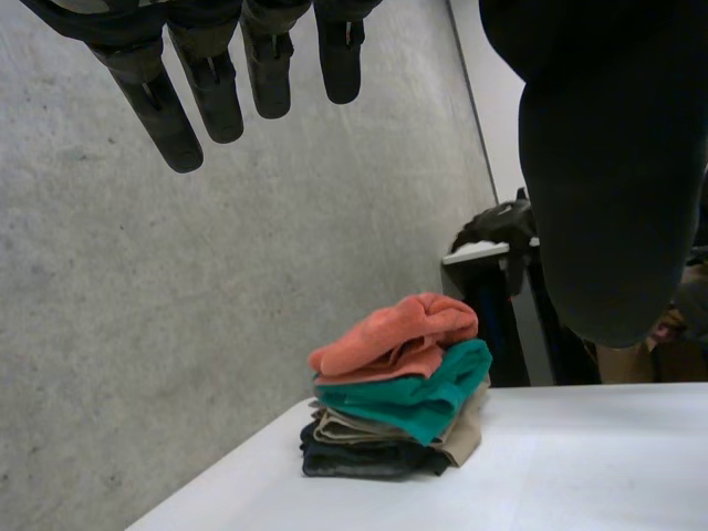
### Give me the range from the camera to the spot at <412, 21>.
2045 millimeters

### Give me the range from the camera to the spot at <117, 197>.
721 millimeters

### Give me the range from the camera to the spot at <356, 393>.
587 millimeters

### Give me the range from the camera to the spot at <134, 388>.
687 millimeters

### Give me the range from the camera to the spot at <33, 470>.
562 millimeters

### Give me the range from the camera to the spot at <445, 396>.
542 millimeters

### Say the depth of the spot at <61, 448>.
590 millimeters

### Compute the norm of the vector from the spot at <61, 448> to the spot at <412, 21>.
2143 millimeters

